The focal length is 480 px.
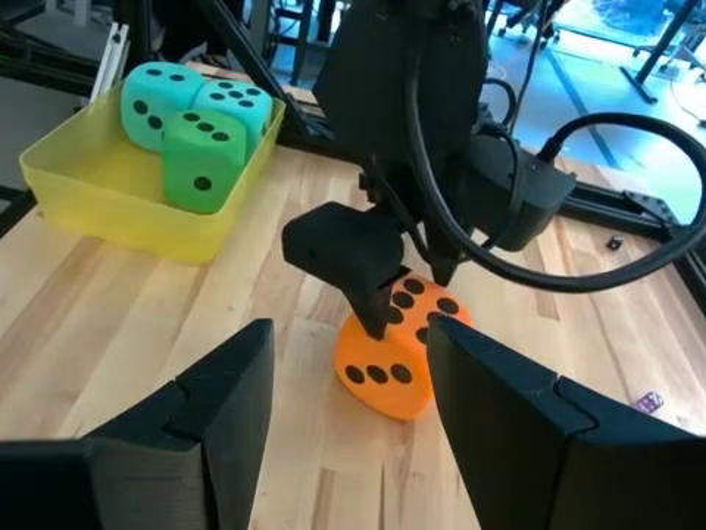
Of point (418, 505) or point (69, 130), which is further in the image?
point (69, 130)

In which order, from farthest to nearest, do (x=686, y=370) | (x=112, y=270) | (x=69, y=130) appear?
(x=686, y=370), (x=69, y=130), (x=112, y=270)

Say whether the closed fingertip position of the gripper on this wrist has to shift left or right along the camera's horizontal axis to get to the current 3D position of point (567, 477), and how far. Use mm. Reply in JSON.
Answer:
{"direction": "right", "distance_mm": 25}

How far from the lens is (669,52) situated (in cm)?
427.7

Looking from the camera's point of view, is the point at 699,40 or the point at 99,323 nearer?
the point at 99,323

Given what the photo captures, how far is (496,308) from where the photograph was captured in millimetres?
493

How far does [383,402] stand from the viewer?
0.353 m

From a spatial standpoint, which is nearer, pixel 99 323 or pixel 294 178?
pixel 99 323

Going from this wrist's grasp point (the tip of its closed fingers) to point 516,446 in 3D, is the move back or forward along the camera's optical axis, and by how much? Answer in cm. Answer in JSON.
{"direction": "back", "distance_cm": 3.8}

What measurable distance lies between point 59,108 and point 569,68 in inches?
154.82

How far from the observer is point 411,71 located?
6.68 inches

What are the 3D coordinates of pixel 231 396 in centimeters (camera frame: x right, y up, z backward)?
(-1.8, -1.9, -6.9)

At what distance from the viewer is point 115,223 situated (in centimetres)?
41.6

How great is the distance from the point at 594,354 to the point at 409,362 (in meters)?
0.253

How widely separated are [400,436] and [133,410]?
1.068 feet

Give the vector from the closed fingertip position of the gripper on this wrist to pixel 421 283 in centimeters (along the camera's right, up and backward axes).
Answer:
(4.9, 0.4, -26.0)

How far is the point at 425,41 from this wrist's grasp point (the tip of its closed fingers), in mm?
113

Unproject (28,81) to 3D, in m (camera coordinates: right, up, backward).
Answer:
(-0.441, 0.249, -0.610)

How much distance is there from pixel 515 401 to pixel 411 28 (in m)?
0.138

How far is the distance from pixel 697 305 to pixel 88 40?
0.842m

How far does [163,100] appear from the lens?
504mm

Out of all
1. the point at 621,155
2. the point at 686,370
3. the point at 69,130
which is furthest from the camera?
the point at 621,155

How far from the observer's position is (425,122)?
18.2 cm

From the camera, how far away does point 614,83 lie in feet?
13.660

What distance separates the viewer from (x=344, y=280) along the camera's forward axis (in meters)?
0.242

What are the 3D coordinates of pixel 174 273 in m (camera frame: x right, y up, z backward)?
(-0.163, -0.007, -0.424)
